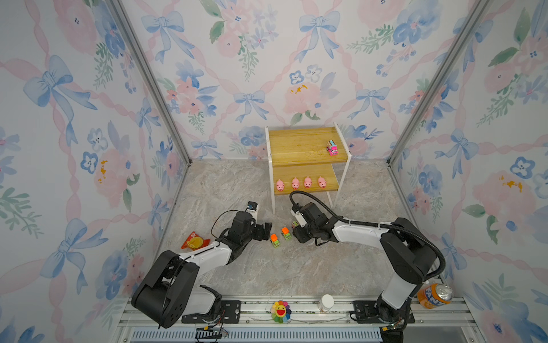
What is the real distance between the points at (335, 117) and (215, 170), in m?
0.69
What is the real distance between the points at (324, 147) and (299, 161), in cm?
11.9
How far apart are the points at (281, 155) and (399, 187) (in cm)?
76.0
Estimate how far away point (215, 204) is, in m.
1.05
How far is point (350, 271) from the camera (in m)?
0.85
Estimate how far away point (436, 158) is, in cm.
91.9
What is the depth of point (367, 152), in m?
1.22
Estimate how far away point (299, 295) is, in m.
0.81
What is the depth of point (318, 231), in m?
0.71
